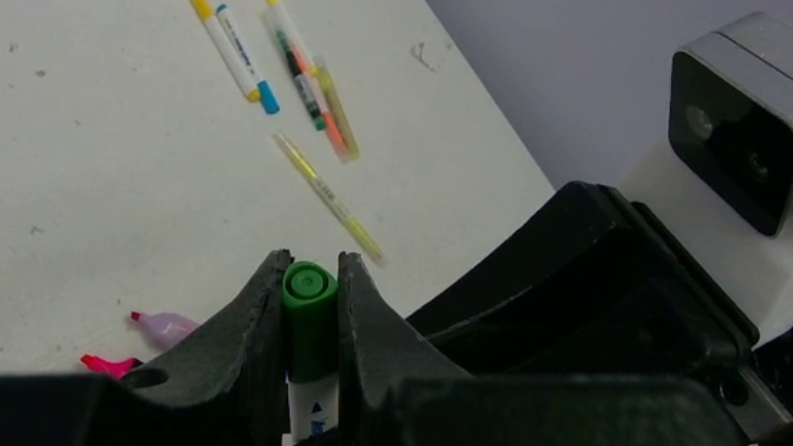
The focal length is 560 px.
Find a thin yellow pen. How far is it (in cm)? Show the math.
Location: (290, 149)
Opposite edges: (275, 133), (383, 263)
Apparent size = √((383 - 275)² + (263 - 133)²) = 169 px
Actual size ≈ 15.2 cm
Depth = focal length × actual size / apparent size = 560 × 15.2 / 169 = 50.4 cm
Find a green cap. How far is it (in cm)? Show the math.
Location: (309, 287)
Opposite edges: (310, 263), (310, 380)
Apparent size = 380 - 263 = 117 px
Actual size ≈ 2.8 cm
Depth = focal length × actual size / apparent size = 560 × 2.8 / 117 = 13.4 cm
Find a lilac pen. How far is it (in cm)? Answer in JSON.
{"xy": [165, 329], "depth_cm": 35.9}
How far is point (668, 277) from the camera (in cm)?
13.9
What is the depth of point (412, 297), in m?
0.504
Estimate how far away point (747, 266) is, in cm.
13.7
